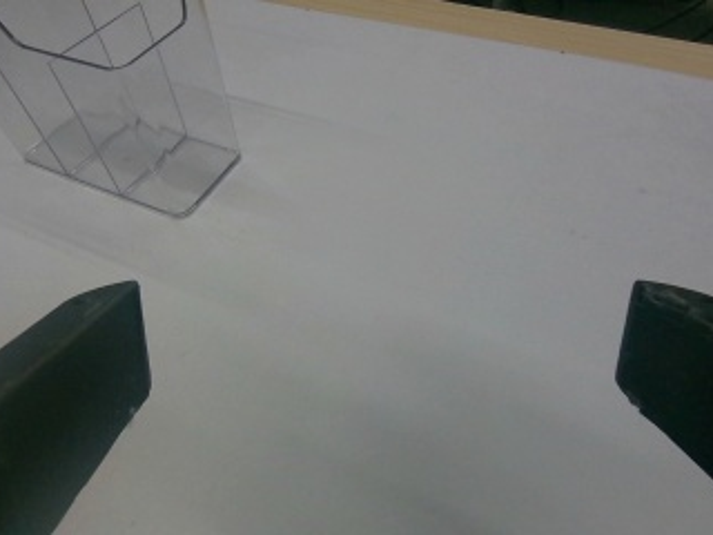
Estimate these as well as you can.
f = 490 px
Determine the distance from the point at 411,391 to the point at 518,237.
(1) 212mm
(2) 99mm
2
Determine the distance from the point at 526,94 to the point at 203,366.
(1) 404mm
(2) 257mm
2
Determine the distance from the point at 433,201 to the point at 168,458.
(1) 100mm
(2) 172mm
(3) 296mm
2
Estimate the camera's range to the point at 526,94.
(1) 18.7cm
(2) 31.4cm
2
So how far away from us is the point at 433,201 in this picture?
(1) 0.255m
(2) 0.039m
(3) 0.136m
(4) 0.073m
1
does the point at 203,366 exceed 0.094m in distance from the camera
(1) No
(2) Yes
2
